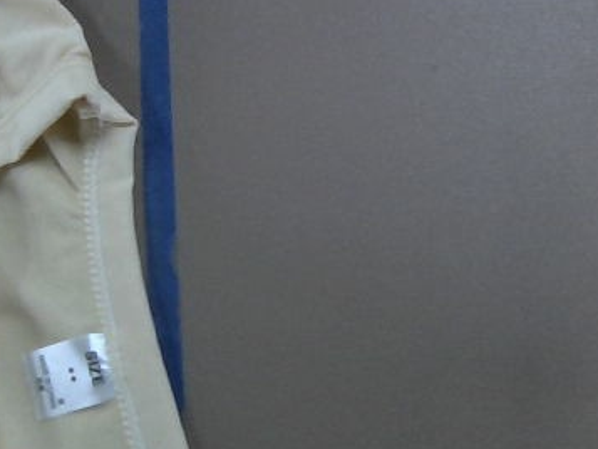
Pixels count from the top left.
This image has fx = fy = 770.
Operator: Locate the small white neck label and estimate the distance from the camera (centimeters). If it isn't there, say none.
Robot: column 76, row 377, 23.2 cm
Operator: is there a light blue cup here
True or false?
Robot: False.
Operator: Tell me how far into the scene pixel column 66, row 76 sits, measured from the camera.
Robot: 25.2 cm.
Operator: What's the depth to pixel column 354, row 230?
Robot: 23.5 cm.
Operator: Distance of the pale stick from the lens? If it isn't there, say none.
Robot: none
